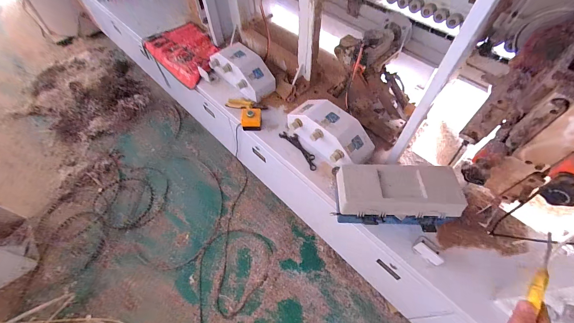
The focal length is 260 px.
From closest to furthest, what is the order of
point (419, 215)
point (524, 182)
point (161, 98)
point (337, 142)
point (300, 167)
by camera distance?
point (524, 182) < point (419, 215) < point (337, 142) < point (300, 167) < point (161, 98)

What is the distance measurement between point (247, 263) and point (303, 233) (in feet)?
1.088

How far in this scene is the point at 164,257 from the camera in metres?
1.391

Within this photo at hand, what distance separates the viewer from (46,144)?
1.742 m

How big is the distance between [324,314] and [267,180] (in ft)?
2.352

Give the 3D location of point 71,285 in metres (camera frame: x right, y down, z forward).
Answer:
(-1.071, 0.613, 1.299)

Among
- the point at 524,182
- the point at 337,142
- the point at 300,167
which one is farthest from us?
the point at 300,167

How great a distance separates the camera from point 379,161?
1.020 meters

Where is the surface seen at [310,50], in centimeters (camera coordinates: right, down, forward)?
(9.7, -46.3, 109.6)

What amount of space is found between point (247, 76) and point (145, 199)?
982 millimetres

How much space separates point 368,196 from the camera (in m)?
0.782

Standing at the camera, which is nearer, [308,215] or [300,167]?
[300,167]

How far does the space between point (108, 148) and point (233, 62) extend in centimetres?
119.1

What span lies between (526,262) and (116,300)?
167.6 centimetres

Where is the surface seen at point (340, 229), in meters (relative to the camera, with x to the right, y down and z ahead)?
(0.271, 0.343, 1.324)

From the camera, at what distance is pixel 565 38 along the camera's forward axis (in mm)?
673

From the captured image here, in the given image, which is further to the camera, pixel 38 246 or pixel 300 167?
pixel 38 246

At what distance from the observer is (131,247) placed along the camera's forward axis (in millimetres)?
1386

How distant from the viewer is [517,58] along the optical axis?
0.769 meters

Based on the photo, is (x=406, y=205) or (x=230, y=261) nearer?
(x=406, y=205)

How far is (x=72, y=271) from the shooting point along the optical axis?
1.337 metres

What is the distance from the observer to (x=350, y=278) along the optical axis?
1.300m

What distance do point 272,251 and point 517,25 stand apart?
1314mm
